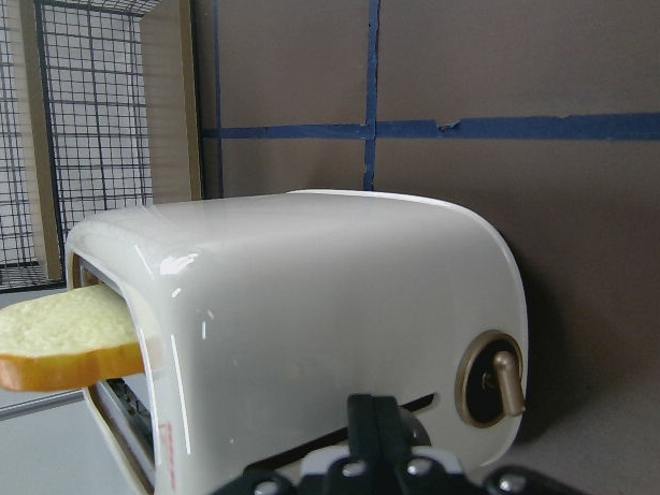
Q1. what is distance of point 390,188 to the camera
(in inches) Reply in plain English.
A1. The estimated depth of point 390,188 from the camera is 11.8 in.

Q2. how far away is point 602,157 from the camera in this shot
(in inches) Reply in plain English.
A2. The z-distance from the camera to point 602,157 is 7.6 in.

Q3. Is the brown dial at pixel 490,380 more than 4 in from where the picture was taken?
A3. yes

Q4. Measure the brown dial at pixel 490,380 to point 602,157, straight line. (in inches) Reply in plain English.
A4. The real-world distance between the brown dial at pixel 490,380 and point 602,157 is approximately 3.9 in.

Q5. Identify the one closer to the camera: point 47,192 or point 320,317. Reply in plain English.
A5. In this photo, of point 47,192 and point 320,317, the one closer to the camera is point 320,317.

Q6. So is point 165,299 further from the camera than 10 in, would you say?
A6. no

